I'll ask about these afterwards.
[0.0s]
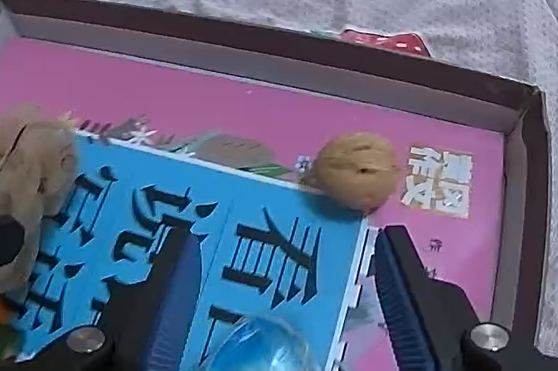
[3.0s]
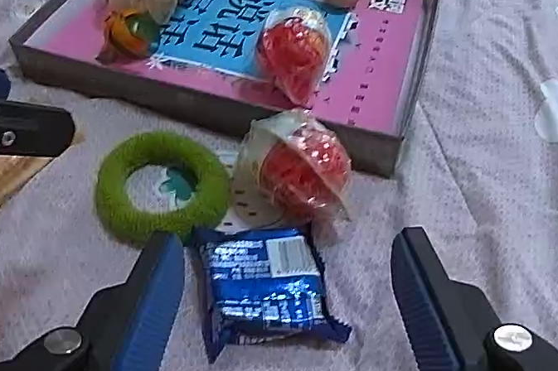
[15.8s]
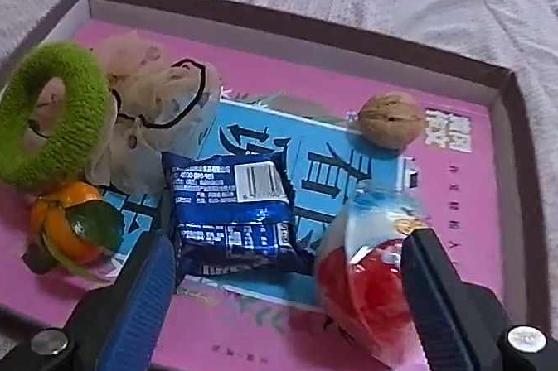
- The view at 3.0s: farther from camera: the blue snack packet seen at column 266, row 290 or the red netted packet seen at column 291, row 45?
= red netted packet
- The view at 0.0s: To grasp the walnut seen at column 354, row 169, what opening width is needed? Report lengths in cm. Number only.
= 3.5
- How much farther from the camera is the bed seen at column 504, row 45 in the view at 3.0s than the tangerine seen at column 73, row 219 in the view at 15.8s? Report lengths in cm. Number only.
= 20.1
